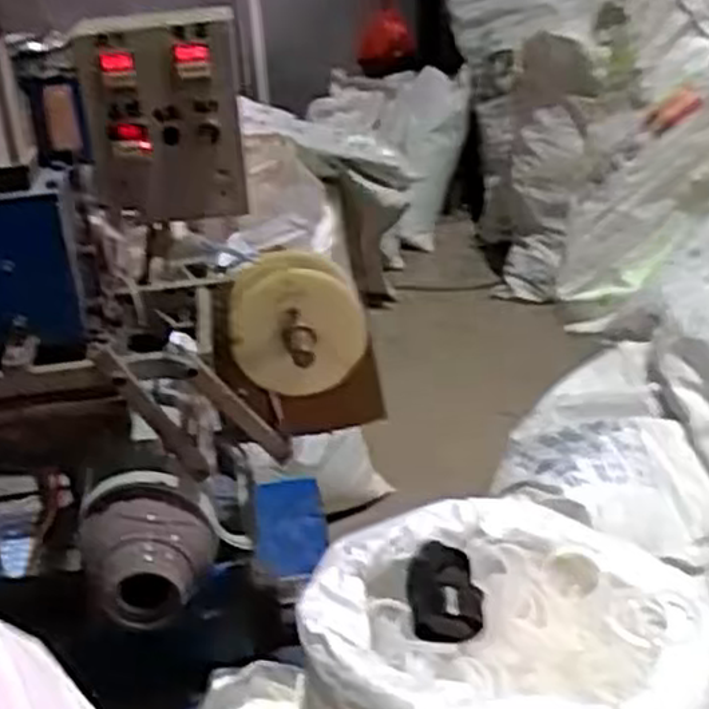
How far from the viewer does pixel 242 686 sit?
3.783 feet

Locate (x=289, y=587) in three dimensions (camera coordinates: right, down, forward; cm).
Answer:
(-8.6, 31.1, 129.2)

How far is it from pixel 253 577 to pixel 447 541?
1.210 ft

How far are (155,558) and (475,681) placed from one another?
1.147ft

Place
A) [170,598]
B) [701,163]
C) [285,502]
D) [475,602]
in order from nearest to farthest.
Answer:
1. [475,602]
2. [170,598]
3. [285,502]
4. [701,163]

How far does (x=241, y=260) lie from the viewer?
116.3 centimetres

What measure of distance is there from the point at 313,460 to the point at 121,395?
1.606 meters

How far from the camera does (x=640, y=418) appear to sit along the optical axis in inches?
50.92

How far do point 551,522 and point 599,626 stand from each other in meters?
0.122

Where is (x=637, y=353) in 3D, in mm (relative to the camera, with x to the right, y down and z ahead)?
(406, 1, 1455)

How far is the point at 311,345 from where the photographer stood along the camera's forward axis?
1.004 m

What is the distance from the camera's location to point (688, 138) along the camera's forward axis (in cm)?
180.2

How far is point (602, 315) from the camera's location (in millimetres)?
1992

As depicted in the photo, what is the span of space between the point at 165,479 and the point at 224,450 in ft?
0.685

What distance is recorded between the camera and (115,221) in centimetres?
105.8

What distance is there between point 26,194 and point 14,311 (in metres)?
0.123

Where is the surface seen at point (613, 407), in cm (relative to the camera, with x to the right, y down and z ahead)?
(34.9, 7.3, 136.0)

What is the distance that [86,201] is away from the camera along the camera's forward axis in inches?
39.85

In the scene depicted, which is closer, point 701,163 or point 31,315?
point 31,315

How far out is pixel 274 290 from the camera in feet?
3.238

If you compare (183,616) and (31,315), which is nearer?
(31,315)

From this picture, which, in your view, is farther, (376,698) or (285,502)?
(285,502)

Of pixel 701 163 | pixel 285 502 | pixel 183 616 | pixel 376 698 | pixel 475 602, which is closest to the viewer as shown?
pixel 376 698
